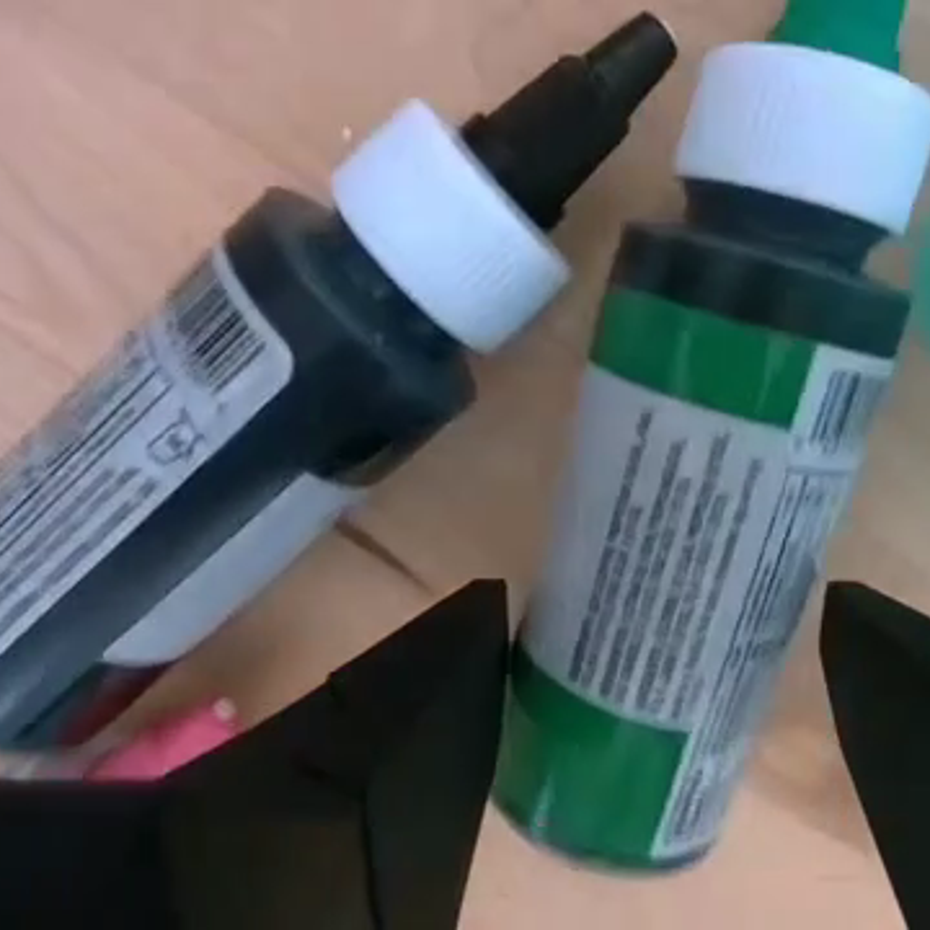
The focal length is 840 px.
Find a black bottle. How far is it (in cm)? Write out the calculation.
Location: (195, 492)
Edges: (189, 274), (386, 472)
Size in pixels = sqrt((386 - 189)**2 + (472 - 274)**2) = 279 px
Real size ~ 3.1 cm
Depth = focal length * real size / size in pixels = 840 * 3.1 / 279 = 9.3 cm
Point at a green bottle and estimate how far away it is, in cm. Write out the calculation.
Location: (709, 541)
Edges: (614, 866), (818, 49)
Size in pixels = sqrt((818 - 614)**2 + (866 - 49)**2) = 842 px
Real size ~ 8.7 cm
Depth = focal length * real size / size in pixels = 840 * 8.7 / 842 = 8.7 cm
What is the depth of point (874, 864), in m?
0.139
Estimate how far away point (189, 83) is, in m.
0.114
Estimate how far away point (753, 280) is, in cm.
7.9
